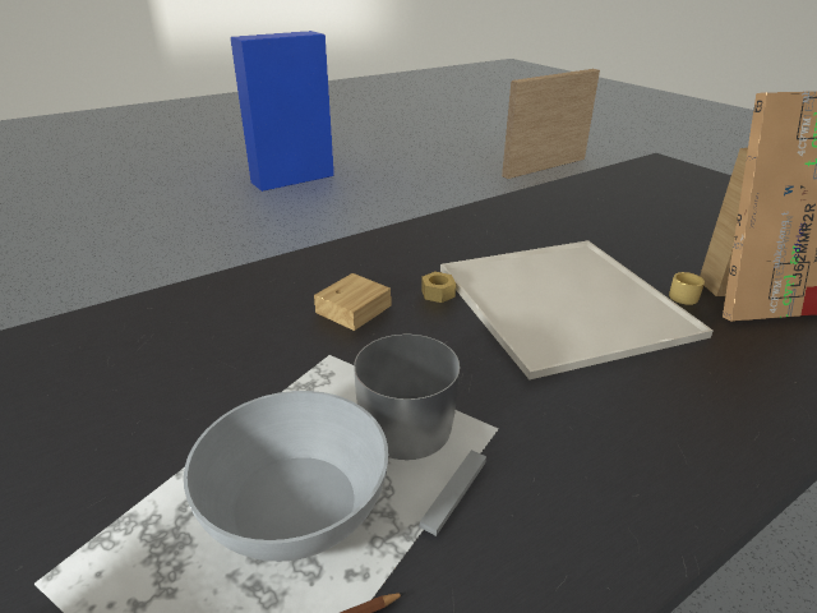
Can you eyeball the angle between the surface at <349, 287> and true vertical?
89 degrees
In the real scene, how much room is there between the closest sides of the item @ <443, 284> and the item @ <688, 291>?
27 centimeters
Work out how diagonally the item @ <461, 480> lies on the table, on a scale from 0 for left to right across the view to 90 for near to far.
58 degrees
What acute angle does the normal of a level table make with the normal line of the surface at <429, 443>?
84 degrees
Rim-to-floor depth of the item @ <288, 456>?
5 centimeters
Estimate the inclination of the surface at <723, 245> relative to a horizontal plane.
90 degrees
